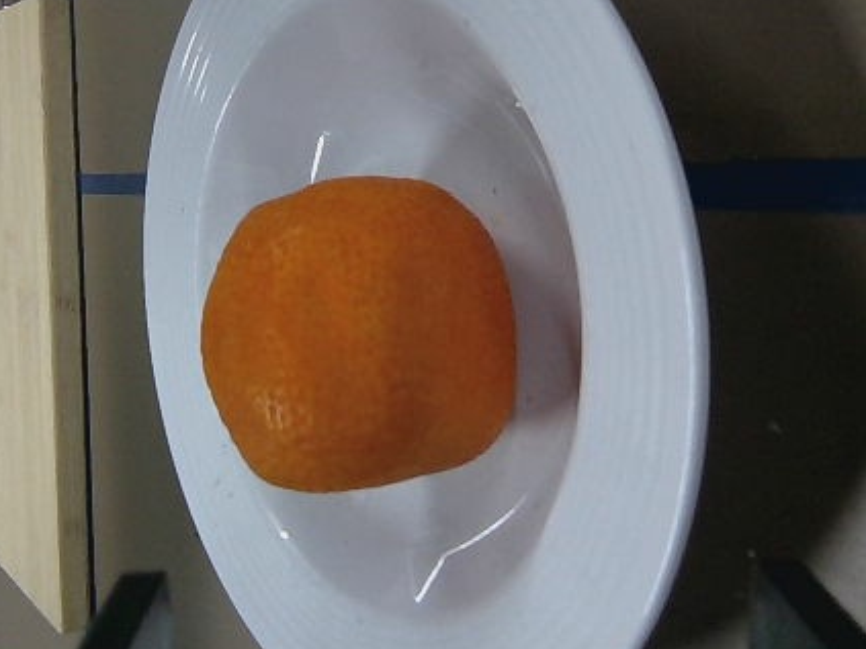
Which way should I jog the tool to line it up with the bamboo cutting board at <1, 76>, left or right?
left

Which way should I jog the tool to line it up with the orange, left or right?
left

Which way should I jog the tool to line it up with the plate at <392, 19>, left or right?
left

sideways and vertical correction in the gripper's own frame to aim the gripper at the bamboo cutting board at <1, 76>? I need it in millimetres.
left by 223 and up by 109

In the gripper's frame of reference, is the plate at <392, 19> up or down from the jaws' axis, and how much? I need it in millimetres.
up by 104

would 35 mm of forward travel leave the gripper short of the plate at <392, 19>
Yes

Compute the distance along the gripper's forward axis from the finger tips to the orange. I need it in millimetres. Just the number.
33

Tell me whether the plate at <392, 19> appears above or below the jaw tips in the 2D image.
Above

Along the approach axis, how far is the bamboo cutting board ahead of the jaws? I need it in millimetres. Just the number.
374

